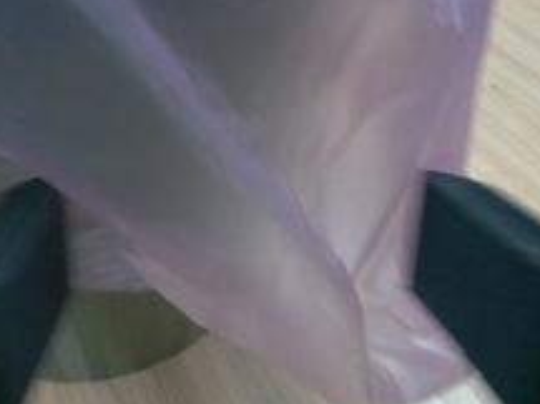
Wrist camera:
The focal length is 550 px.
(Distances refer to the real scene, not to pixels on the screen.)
Operator: If I drew a straight line from the spot at (483, 267) to the spot at (508, 81), how long would it be?
Robot: 0.341 meters
Operator: Could you estimate how far the spot at (483, 267) is from the camera?
Robot: 0.083 meters
Operator: Along the viewing direction, how far away is the spot at (508, 81)?
Robot: 0.386 meters
Operator: I'd like the distance from the camera to the spot at (6, 380).
Robot: 0.065 meters
